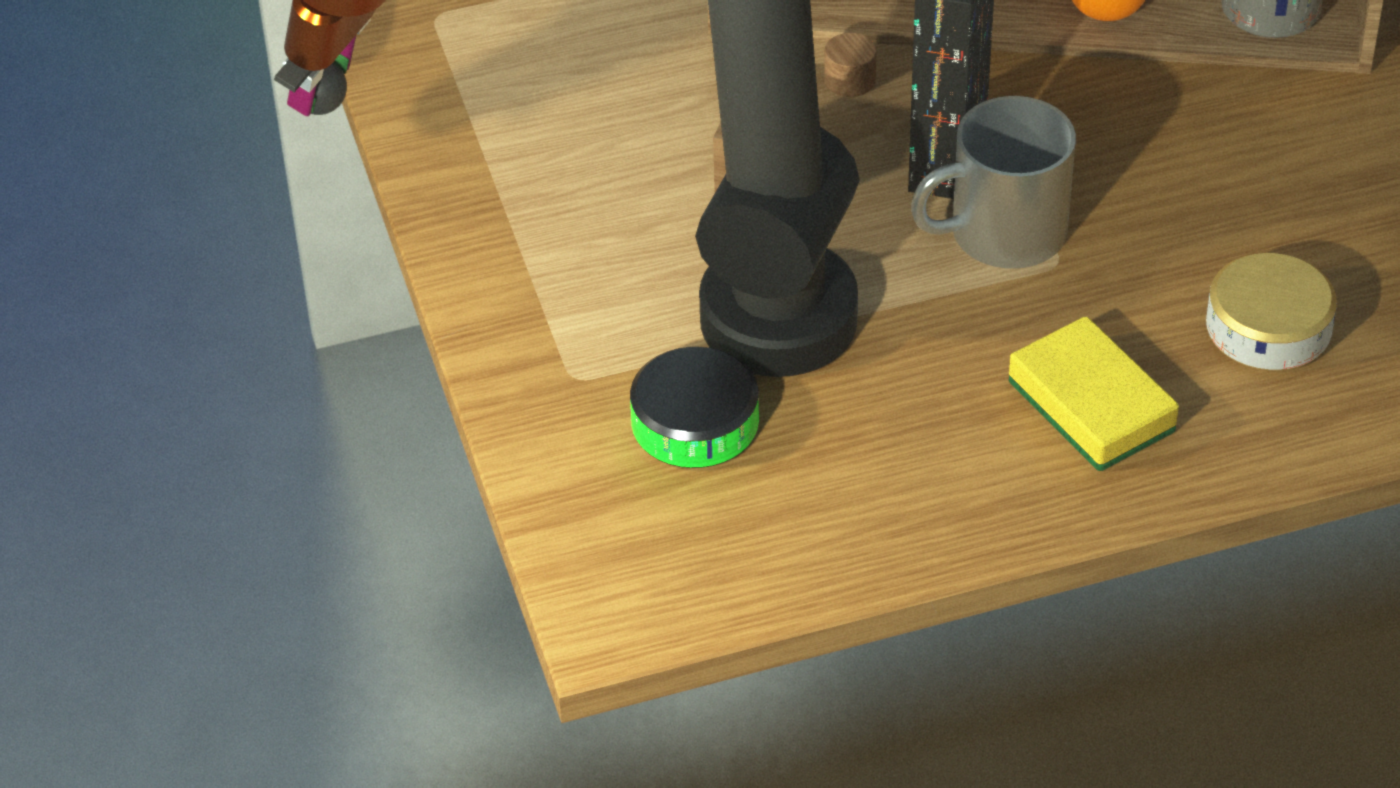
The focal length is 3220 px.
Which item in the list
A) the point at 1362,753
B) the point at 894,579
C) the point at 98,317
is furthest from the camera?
the point at 98,317

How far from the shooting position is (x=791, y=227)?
81.61 inches

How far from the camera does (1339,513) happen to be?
211.3 cm

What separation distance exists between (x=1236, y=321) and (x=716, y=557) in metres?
0.39

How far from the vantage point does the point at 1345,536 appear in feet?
9.49

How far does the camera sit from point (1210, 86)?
236.7 cm

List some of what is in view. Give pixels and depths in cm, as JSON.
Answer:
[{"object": "mug", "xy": [1007, 183], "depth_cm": 218.4}, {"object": "cylinder", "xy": [850, 64], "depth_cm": 234.6}]

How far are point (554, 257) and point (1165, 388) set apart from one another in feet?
1.43

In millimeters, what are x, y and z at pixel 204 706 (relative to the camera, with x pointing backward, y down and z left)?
(-2790, 271, 429)

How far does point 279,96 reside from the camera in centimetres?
284.2

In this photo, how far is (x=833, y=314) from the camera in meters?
2.17

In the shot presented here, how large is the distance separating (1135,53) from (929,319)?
312 mm

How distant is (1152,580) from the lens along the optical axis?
2.86 m

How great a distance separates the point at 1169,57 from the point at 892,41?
0.674ft

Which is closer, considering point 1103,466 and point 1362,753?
point 1103,466

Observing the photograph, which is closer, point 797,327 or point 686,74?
point 797,327

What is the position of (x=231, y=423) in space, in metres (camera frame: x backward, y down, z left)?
(-3.015, 0.028, 0.439)

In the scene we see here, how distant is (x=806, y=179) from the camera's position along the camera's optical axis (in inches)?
81.93
